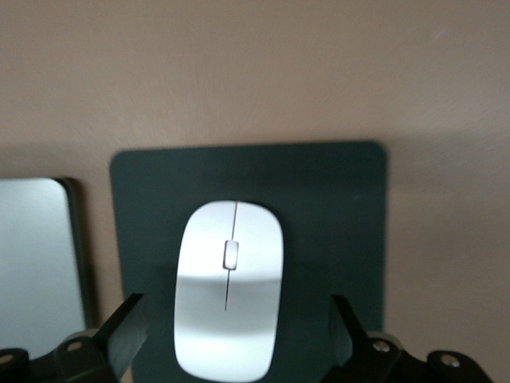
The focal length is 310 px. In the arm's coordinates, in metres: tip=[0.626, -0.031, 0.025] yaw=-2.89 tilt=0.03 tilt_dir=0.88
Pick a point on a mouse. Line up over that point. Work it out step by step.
Mouse: at (229, 288)
Spot straight below the gripper: (239, 302)
Error right in the picture ≈ -0.006 m
Error up in the picture ≈ 0.009 m
Picture right, in the arm's axes = (cos(yaw), sin(yaw)) = (cos(-2.89), sin(-2.89)) = (-0.969, -0.249)
Picture up, in the arm's axes = (-sin(yaw), cos(yaw)) = (0.249, -0.969)
Move = error right * picture right + error up * picture up = -0.006 * (-0.969, -0.249) + 0.009 * (0.249, -0.969) = (0.008, -0.007) m
Goal = tip + move = (0.626, -0.031) + (0.008, -0.007) = (0.634, -0.038) m
Distance to move = sqrt(0.008^2 + (-0.007)^2) = 0.011 m
Lined up before moving (within 0.02 m)? 0.011 < 0.02, so yes
